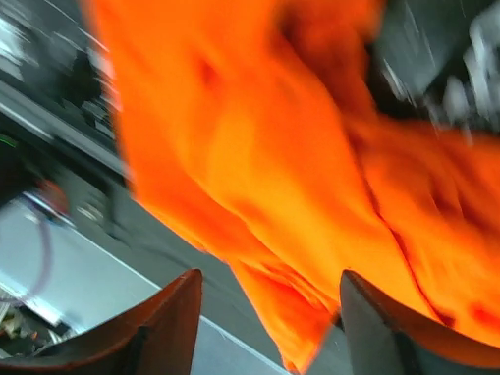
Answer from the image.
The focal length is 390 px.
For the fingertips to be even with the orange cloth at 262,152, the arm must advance 5.3 cm.
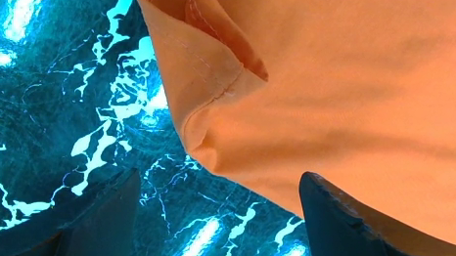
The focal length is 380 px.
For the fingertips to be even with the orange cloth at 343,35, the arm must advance 7.5 cm.
